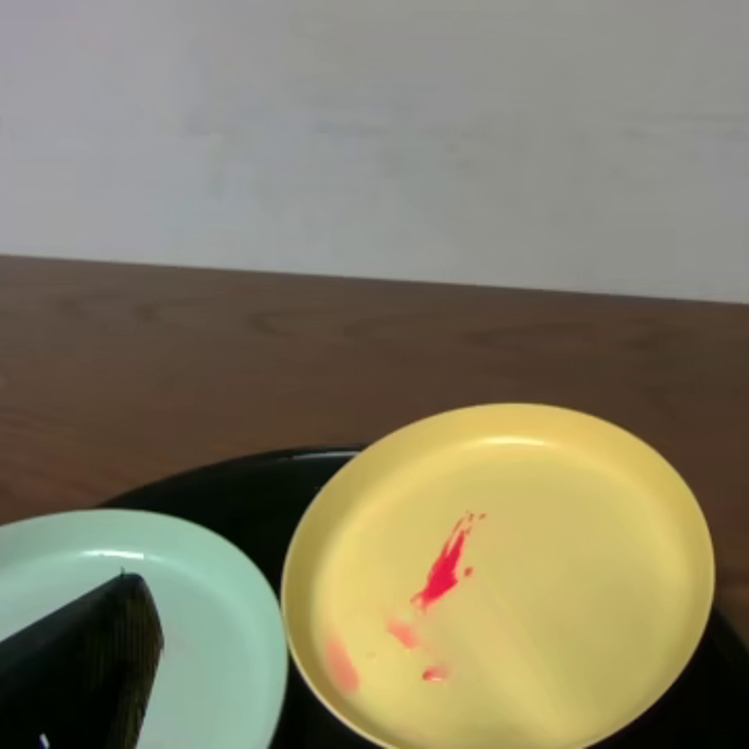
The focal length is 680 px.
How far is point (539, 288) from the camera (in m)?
0.609
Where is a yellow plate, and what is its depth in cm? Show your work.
Pixel: (498, 575)
Edges: (283, 576), (712, 576)
Span in the image = 712 - 283 = 429 px
Actual span ≈ 17.9 cm
Depth = focal length · actual span / span in the image = 680 · 17.9 / 429 = 28.4 cm
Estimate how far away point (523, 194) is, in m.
0.568
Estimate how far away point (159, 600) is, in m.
0.296
